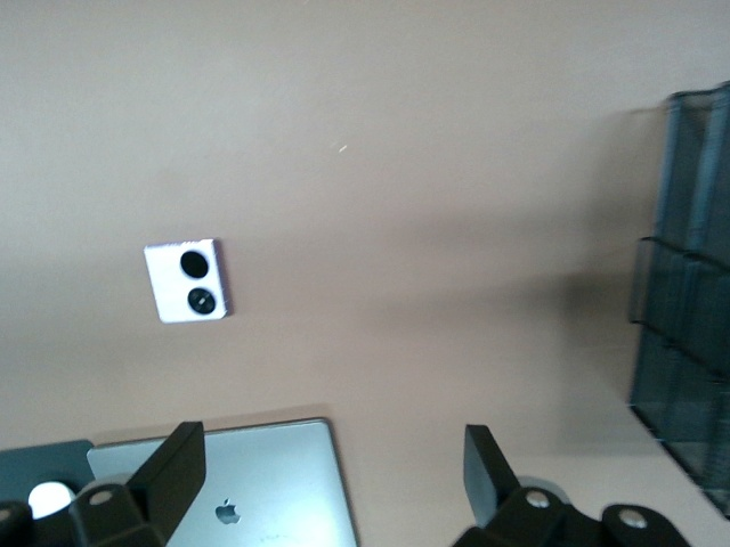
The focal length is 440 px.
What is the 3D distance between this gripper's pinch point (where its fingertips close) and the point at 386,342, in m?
0.32

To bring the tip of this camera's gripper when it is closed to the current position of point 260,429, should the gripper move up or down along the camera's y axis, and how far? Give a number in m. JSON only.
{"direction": "down", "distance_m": 0.121}

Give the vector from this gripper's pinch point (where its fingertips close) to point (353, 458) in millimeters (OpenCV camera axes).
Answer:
(-7, 160, 364)

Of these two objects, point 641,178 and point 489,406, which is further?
point 489,406

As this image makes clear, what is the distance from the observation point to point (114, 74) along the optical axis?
429 millimetres

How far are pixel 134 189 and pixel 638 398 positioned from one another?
1.918ft

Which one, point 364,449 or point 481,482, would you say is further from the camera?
point 364,449

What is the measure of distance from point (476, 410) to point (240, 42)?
0.46 m

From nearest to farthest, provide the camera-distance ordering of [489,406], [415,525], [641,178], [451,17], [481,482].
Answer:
1. [481,482]
2. [451,17]
3. [641,178]
4. [489,406]
5. [415,525]

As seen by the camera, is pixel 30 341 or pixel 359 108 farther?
pixel 30 341

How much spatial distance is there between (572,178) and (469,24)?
0.17 meters

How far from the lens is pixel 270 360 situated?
0.50 meters

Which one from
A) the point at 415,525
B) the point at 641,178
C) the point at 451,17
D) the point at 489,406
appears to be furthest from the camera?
the point at 415,525

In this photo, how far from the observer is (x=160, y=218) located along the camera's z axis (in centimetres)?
46.3

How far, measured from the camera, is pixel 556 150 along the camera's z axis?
0.42 meters

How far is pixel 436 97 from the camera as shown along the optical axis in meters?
0.42

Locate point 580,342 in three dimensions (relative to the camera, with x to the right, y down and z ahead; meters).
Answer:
(0.228, 0.072, 0.472)

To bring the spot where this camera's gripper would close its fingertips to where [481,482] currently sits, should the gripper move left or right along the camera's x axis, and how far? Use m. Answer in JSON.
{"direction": "right", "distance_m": 0.043}

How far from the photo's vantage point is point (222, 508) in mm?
545

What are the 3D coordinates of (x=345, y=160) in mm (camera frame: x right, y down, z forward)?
(-23, -114, 437)

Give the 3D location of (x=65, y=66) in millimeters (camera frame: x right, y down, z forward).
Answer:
(-297, -206, 430)

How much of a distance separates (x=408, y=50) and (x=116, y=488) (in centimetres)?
40.9

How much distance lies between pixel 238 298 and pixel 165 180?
14.3 cm

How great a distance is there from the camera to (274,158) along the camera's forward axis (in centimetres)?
44.0

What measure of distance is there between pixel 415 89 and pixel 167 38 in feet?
0.80

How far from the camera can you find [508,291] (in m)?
0.46

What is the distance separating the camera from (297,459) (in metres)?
0.52
